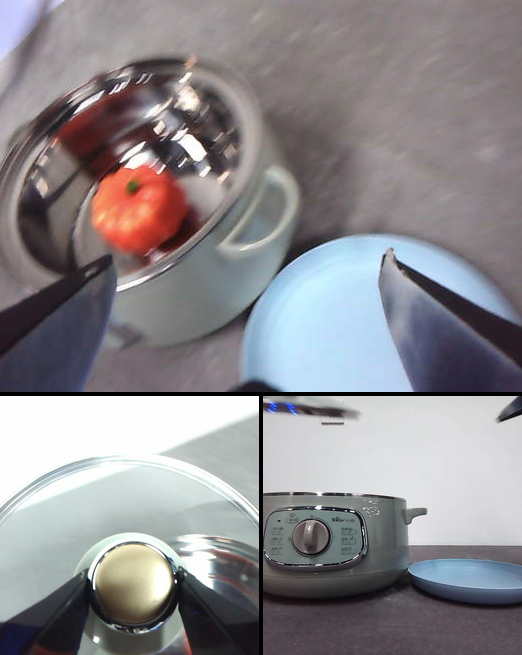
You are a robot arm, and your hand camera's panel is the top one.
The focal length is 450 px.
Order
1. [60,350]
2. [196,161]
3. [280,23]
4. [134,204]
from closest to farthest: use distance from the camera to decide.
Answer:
[60,350]
[134,204]
[196,161]
[280,23]

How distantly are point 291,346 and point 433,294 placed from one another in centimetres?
28.5

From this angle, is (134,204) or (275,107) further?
(275,107)

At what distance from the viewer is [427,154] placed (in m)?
0.436

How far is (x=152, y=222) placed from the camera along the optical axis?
0.362 m

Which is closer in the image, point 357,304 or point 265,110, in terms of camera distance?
point 357,304

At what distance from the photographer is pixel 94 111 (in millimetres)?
413

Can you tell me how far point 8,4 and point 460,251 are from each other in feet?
2.602

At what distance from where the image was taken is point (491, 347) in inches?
3.34

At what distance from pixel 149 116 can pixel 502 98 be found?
0.346 m

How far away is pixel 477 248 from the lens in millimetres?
377

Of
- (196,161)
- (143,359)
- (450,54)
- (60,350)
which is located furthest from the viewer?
(450,54)

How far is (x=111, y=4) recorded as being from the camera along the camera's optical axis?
763 mm

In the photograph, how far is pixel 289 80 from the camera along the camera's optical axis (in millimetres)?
542

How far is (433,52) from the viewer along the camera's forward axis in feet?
1.642

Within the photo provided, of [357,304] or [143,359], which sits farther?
[143,359]

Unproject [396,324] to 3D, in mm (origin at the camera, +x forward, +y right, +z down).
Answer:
(120, 36, 34)

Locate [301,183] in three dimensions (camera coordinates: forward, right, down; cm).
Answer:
(45.7, 4.2, -1.3)

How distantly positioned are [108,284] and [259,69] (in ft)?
1.590

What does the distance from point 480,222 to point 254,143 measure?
0.211 metres

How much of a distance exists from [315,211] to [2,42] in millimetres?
655

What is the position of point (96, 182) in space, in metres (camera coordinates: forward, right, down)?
(0.451, -0.167, -0.014)

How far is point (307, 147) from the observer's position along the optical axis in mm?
479
